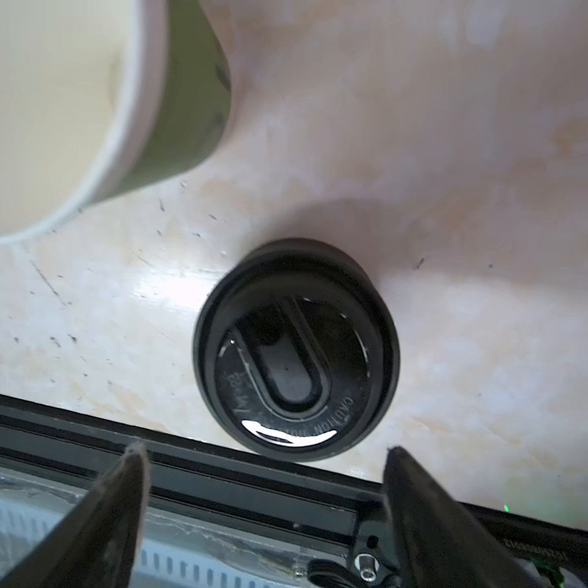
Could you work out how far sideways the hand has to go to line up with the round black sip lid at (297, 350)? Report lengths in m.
right: 0.014
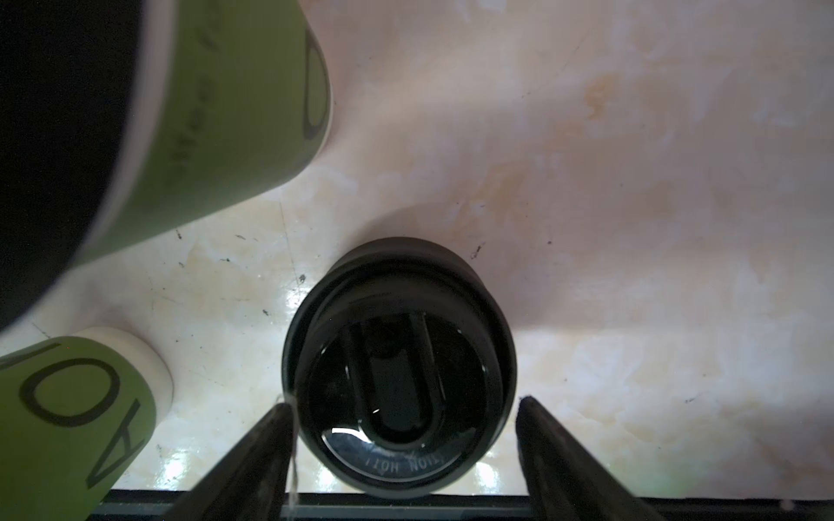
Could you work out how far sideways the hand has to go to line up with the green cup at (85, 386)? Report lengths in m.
left: 0.130
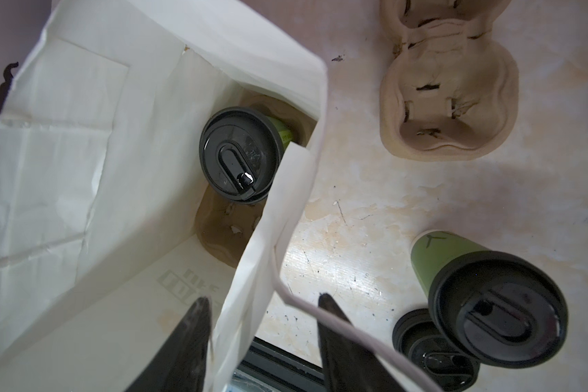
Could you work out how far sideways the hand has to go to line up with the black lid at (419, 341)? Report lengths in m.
right: 0.194
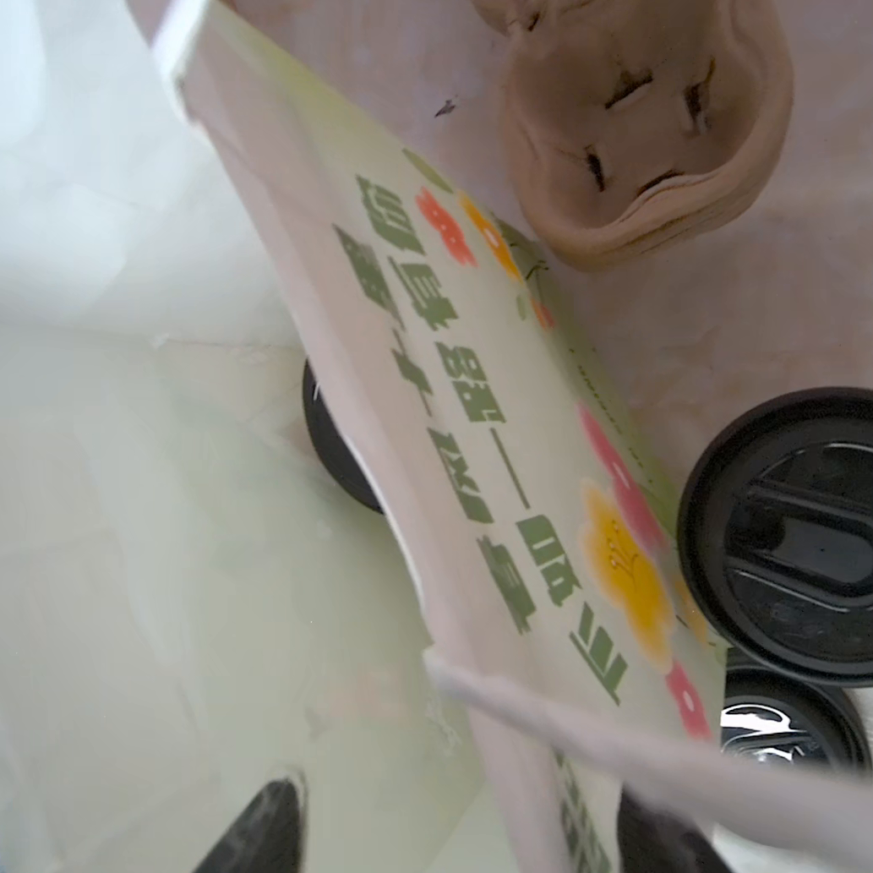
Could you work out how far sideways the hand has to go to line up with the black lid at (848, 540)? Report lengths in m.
right: 0.116
